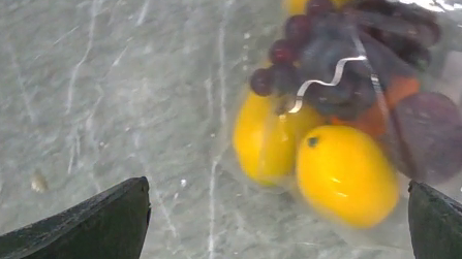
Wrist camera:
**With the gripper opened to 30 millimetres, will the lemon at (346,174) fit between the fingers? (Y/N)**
N

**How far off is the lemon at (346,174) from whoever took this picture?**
~281 millimetres

